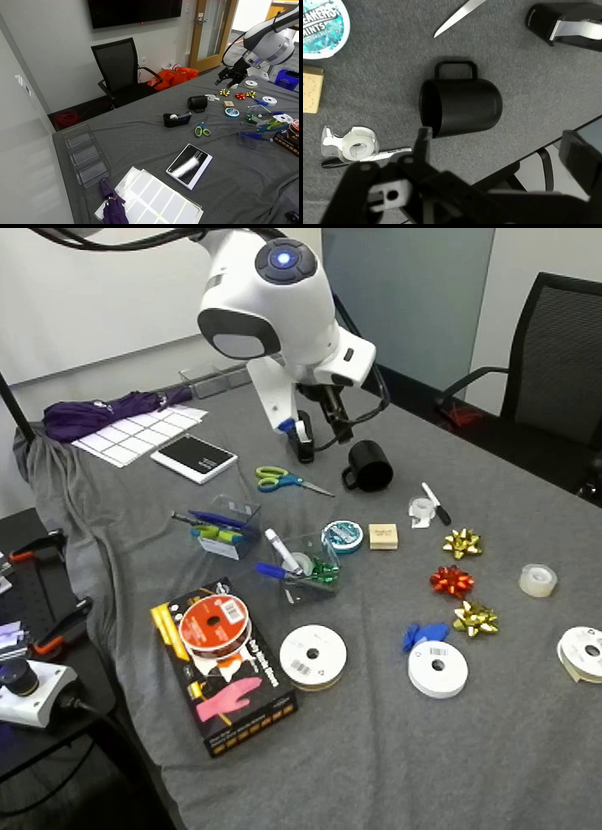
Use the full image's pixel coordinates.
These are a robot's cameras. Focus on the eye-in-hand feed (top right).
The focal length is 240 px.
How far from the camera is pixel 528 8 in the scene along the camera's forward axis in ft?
1.164

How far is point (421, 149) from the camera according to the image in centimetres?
12.7

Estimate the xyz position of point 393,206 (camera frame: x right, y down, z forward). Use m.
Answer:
(-0.028, 0.045, 0.115)

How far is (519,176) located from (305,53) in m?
1.296

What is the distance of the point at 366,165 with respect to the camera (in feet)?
0.348

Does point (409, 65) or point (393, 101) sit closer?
point (409, 65)

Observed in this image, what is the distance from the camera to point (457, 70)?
373 mm

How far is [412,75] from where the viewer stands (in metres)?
0.348

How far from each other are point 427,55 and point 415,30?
0.040 metres

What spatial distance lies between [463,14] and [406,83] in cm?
12.3

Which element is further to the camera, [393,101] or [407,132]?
[407,132]

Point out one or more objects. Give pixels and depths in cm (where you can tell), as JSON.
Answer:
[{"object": "black tape dispenser", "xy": [578, 26], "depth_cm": 33.0}, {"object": "black mug", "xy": [470, 105], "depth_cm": 31.9}, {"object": "clear tape roll", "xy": [357, 144]}]

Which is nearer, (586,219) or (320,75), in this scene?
(586,219)

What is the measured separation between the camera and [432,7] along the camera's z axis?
0.984 feet

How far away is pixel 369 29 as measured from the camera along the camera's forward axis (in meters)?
0.286

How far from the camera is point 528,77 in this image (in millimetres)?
448

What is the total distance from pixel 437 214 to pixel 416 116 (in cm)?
30.4

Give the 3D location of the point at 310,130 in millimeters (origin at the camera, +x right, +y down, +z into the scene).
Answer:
(-194, 25, 333)
